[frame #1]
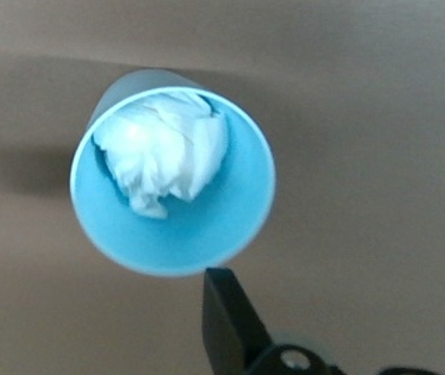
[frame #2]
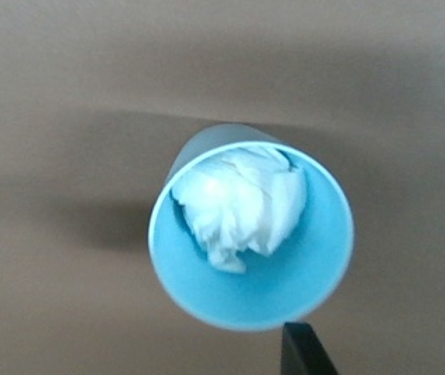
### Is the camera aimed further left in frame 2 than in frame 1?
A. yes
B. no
A

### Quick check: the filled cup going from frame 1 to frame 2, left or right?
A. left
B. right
B

